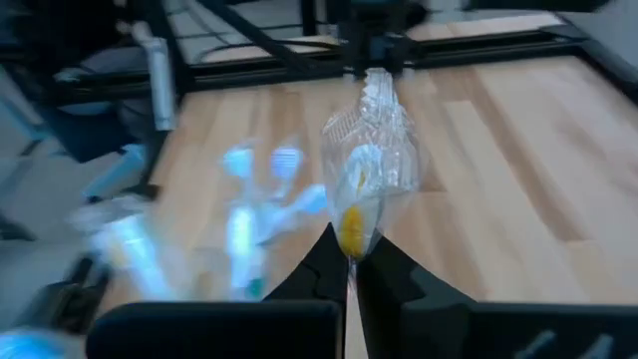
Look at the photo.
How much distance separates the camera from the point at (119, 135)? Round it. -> Around 110 centimetres.
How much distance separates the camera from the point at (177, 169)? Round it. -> Around 47 centimetres.
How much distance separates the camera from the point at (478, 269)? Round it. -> Around 34 centimetres.
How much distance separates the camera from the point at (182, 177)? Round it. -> Around 46 centimetres.
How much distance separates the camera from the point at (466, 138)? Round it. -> Around 47 centimetres.
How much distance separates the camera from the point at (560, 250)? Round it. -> Around 34 centimetres.
